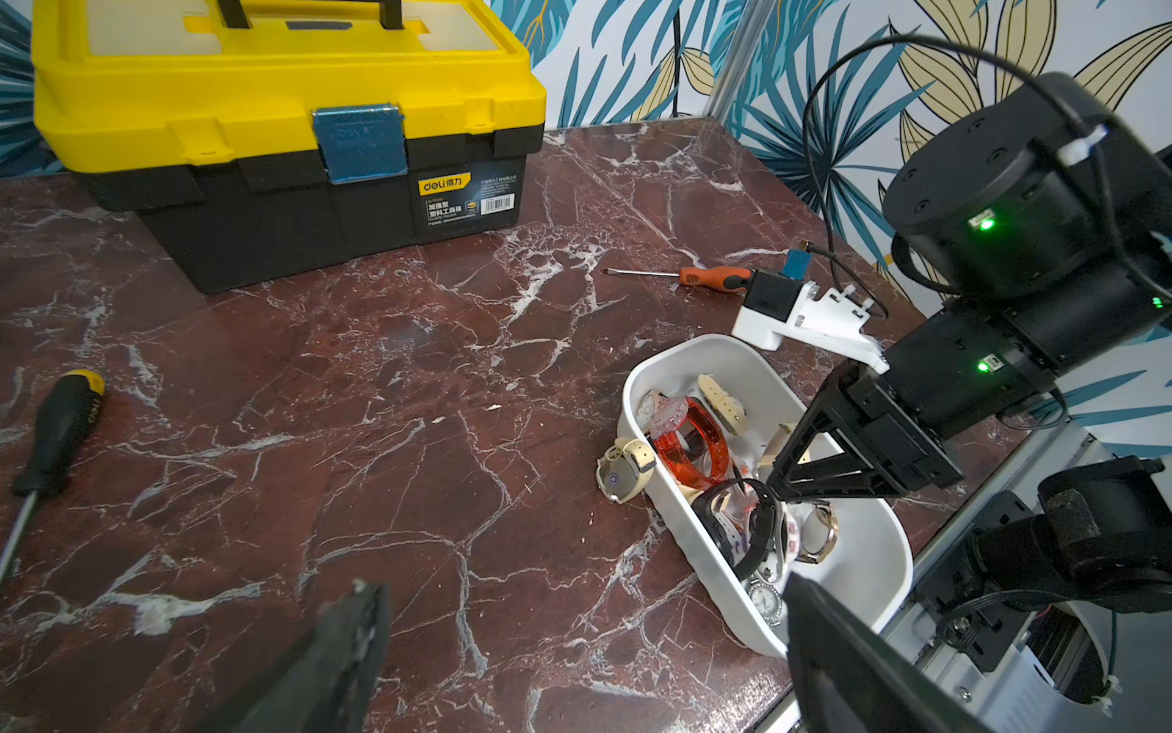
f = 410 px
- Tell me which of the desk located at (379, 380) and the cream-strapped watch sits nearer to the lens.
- the cream-strapped watch
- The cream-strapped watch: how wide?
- around 4.2cm
